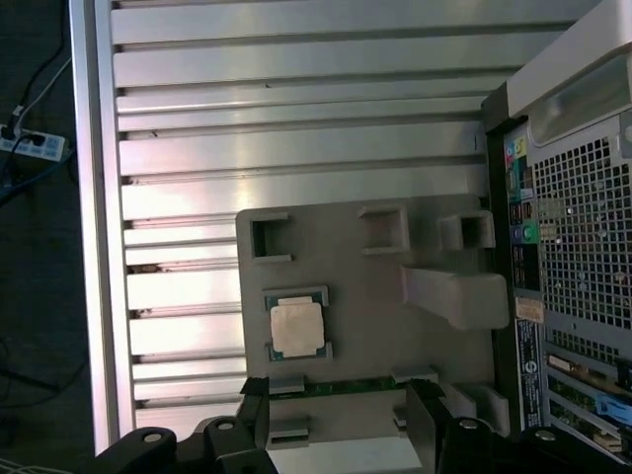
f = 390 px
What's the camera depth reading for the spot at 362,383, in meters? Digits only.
0.333
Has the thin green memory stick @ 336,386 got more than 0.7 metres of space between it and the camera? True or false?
false
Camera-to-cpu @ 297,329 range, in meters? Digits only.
0.323
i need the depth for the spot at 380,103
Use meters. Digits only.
0.350
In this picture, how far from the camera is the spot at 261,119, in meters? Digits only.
0.347
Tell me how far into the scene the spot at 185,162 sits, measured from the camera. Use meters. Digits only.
0.344
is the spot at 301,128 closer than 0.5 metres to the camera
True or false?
true
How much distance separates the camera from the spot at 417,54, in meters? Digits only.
0.351
